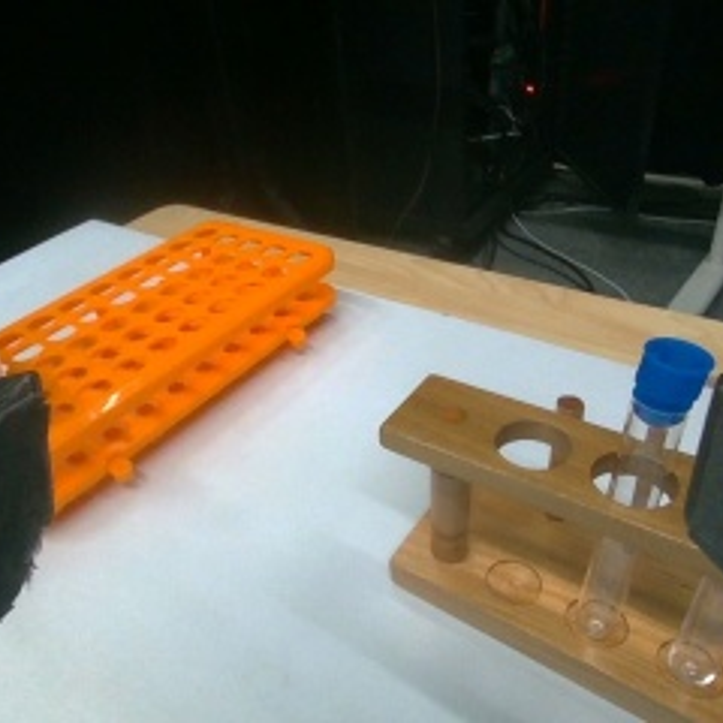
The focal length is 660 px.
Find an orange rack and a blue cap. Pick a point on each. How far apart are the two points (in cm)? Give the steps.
Orange rack: pixel (149, 338), depth ≈ 35.8 cm
Blue cap: pixel (676, 366), depth ≈ 16.2 cm
Gap across the image ≈ 17.6 cm
Depth gap = 35.8 - 16.2 = 19.6 cm
Total distance = sqrt(gap across the image^2 + depth gap^2) = sqrt(17.6^2 + 19.6^2) = 26.3 cm
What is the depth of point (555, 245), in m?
1.797
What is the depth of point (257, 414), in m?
0.368
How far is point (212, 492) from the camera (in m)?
0.324
